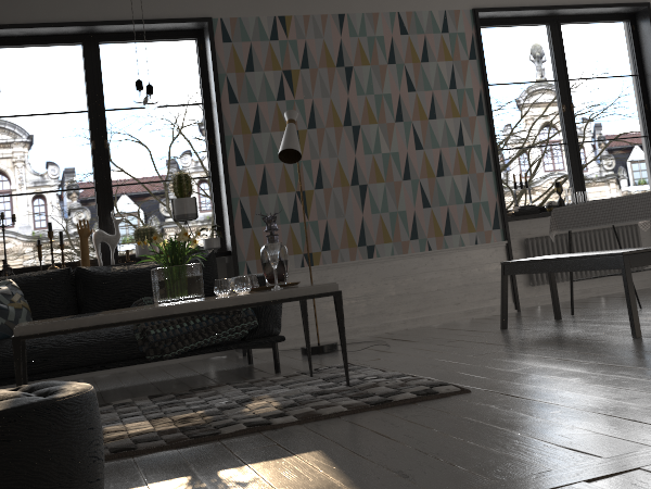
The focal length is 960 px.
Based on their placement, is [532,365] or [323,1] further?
[323,1]

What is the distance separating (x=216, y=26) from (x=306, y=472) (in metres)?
5.23

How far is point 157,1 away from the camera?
292 inches

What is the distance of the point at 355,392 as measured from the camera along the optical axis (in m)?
4.34

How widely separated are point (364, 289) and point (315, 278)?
0.41 meters

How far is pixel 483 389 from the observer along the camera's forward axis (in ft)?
13.3

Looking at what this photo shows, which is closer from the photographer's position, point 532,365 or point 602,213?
point 532,365

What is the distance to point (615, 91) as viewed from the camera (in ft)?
144

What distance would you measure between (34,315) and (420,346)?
2.38 metres

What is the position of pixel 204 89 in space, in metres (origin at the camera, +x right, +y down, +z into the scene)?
(-0.97, -1.24, 7.69)

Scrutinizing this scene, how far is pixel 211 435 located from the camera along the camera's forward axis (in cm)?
380

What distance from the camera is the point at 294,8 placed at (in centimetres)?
771

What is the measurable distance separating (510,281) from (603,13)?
9.02 ft

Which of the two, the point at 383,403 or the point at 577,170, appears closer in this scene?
the point at 383,403

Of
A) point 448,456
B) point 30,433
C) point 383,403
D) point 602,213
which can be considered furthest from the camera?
point 602,213

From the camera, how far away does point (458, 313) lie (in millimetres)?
7928

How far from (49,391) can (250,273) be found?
461 cm

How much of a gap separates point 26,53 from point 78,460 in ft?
121

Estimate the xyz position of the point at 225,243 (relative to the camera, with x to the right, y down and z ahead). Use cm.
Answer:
(-78, -1, 768)

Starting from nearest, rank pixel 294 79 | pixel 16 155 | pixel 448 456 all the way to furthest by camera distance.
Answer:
pixel 448 456 < pixel 294 79 < pixel 16 155

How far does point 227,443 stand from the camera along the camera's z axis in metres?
3.66

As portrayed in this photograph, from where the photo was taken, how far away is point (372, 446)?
126 inches

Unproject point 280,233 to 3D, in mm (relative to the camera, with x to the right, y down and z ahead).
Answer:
(-348, -94, 7593)
